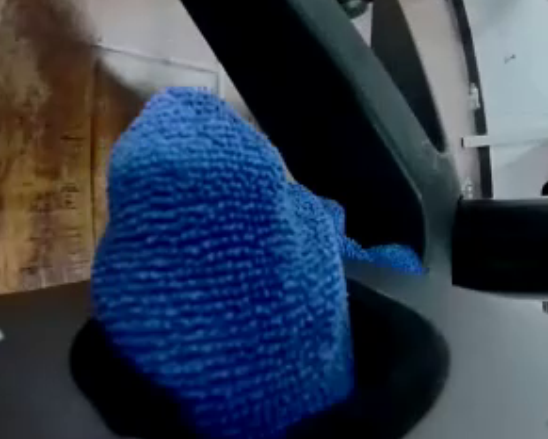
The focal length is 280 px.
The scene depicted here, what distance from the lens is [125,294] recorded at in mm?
62

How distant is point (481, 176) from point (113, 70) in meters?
2.486

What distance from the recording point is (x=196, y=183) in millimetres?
62

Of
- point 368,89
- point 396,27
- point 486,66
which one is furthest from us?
point 486,66

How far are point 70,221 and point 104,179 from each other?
0.033 metres

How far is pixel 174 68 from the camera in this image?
7.33 inches

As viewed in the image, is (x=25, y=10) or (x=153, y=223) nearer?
(x=153, y=223)

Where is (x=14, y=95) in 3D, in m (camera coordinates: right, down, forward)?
(-0.150, -0.057, 0.117)

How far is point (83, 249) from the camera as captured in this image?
0.167 meters

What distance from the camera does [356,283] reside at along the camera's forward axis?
0.088 m

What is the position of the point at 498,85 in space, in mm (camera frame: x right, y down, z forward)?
(1774, -881, 1712)

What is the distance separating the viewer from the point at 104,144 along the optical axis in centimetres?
16.4

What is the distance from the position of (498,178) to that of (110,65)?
2.502 meters

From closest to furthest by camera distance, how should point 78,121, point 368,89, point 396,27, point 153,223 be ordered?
point 153,223 < point 368,89 < point 78,121 < point 396,27

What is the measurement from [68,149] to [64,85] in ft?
0.131

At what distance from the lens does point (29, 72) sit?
0.392 feet

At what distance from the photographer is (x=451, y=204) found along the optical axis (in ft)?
0.432

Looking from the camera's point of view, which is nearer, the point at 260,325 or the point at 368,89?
the point at 260,325

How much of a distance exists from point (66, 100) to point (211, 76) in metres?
0.116

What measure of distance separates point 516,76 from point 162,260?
2.626 meters

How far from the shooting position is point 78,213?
161 millimetres

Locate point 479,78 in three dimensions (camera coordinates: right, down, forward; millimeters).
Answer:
(1644, -967, 1758)

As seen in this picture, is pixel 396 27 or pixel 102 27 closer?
pixel 102 27
